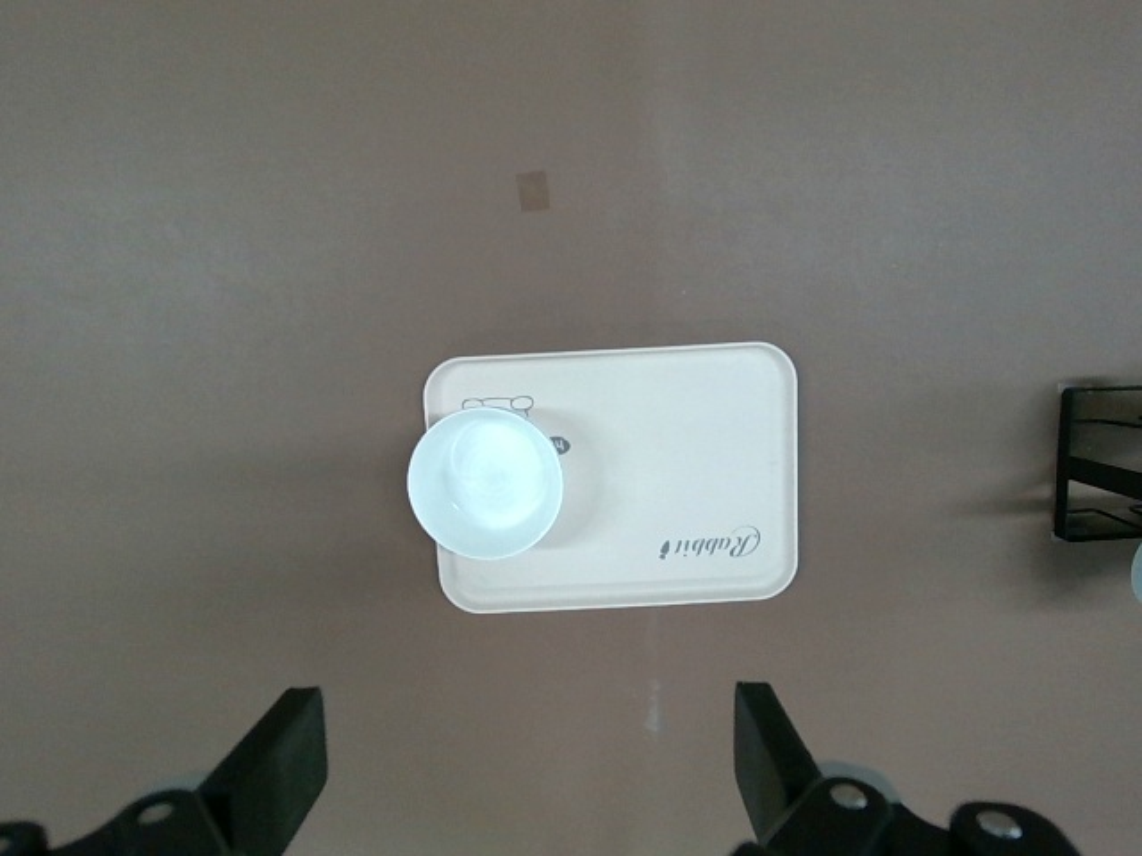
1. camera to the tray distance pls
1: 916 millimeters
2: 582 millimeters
2
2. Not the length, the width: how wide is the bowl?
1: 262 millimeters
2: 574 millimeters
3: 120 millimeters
3
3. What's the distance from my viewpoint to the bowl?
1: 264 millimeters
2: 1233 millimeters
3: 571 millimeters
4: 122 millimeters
3
